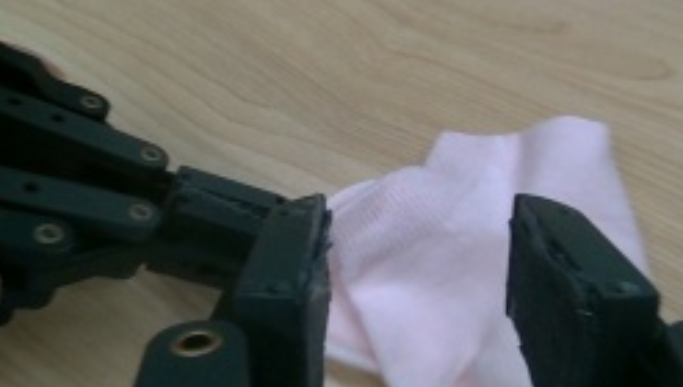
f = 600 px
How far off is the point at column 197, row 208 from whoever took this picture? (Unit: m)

The camera is 0.151 metres from the point at column 197, row 208.

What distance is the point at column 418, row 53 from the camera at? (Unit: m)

0.229 metres or so.

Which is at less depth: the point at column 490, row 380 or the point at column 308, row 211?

The point at column 308, row 211 is closest.

